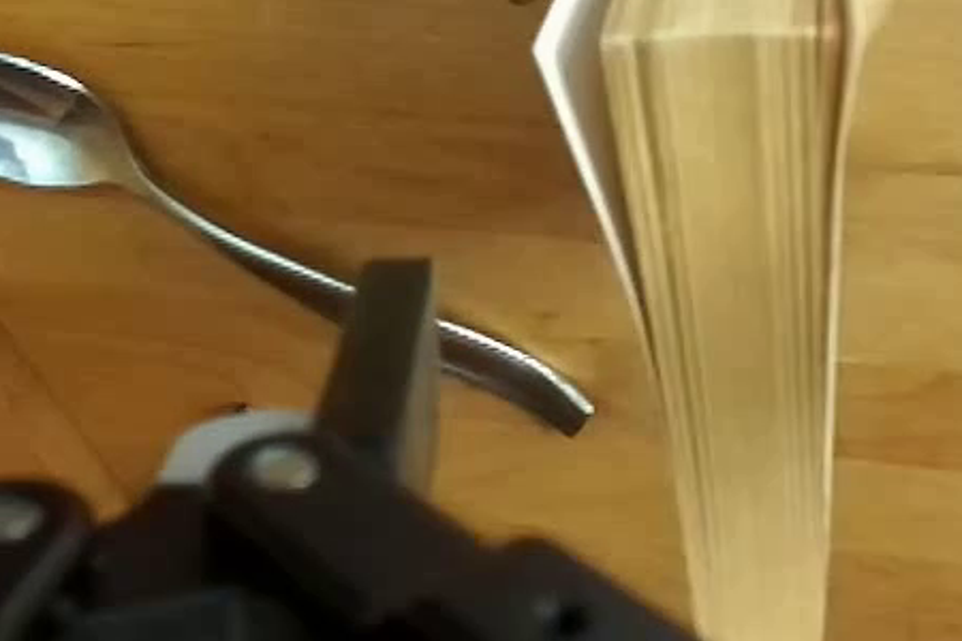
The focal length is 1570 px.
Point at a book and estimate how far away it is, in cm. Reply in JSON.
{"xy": [700, 35], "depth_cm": 18.5}
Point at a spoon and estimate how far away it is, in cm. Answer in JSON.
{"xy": [5, 116], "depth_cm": 40.9}
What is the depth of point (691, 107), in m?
0.190
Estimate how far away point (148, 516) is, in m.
0.118
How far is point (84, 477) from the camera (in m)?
0.480
